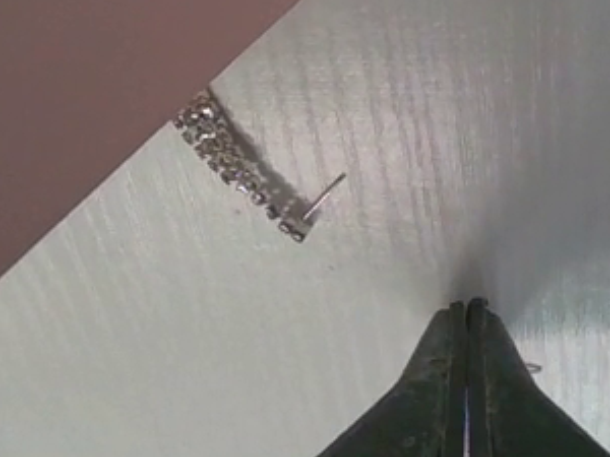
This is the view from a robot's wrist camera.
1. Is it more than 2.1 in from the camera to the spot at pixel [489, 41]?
Yes
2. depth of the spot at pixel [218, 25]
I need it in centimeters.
10.6 cm
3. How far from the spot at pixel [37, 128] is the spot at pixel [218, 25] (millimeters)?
33 mm
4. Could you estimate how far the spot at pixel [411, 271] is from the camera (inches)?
5.8 in
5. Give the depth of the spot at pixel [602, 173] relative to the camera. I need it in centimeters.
12.5 cm
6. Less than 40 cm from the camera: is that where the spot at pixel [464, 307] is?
Yes
